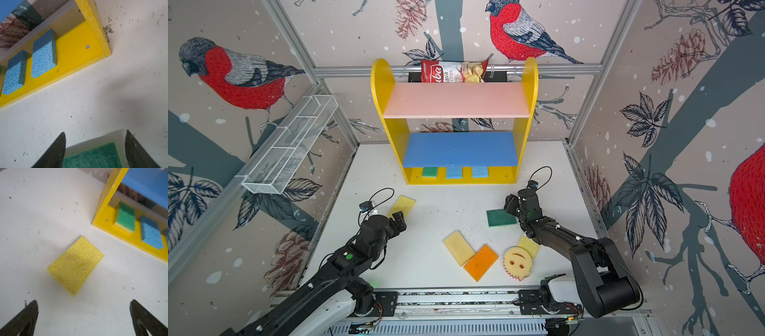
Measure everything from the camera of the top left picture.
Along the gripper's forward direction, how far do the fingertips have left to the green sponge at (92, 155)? approximately 1.9 centimeters
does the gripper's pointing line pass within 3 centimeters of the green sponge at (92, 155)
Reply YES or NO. NO
